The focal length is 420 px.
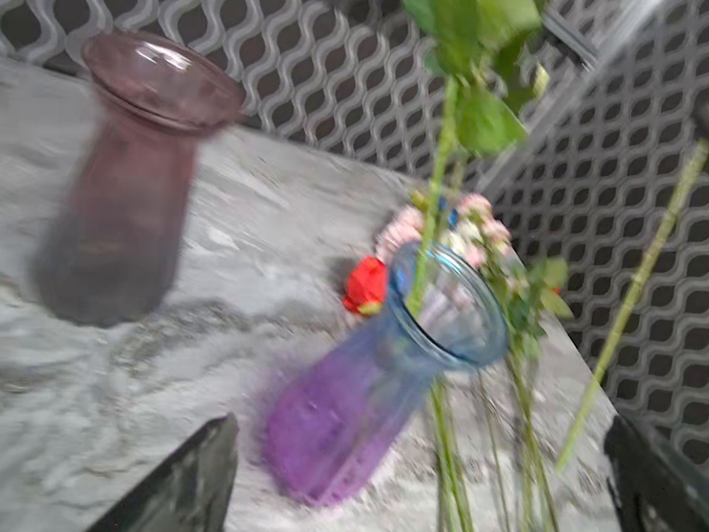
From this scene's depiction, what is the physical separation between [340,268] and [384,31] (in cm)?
38.1

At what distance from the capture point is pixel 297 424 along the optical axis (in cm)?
36.1

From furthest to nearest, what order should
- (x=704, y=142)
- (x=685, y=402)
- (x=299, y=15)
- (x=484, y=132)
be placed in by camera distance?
(x=685, y=402), (x=299, y=15), (x=704, y=142), (x=484, y=132)

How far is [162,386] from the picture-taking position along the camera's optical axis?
39.8 cm

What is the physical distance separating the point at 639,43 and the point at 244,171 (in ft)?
2.691

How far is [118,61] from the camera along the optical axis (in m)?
0.293

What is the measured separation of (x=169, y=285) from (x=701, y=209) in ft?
2.672

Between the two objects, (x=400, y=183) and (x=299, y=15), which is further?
(x=400, y=183)

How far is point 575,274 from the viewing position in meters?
0.844

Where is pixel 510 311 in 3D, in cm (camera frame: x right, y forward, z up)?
(27.3, 69.9, -7.2)

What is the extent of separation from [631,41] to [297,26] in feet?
2.292

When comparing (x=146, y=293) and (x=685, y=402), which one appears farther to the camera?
(x=685, y=402)

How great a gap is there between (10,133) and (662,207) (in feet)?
3.121

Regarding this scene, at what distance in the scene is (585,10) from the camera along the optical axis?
712mm

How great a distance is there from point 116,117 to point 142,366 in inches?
8.14

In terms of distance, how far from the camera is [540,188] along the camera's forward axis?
0.934m

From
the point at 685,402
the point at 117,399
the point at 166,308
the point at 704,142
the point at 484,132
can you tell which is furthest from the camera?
the point at 685,402

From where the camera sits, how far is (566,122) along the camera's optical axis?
887 millimetres

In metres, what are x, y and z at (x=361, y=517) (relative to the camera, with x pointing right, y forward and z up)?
(0.012, 0.403, -0.206)

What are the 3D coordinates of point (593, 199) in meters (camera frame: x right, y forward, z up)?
(0.516, 0.815, 0.134)

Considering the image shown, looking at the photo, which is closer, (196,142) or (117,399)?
(196,142)

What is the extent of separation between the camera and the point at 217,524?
0.100 metres

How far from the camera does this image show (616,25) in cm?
75.7
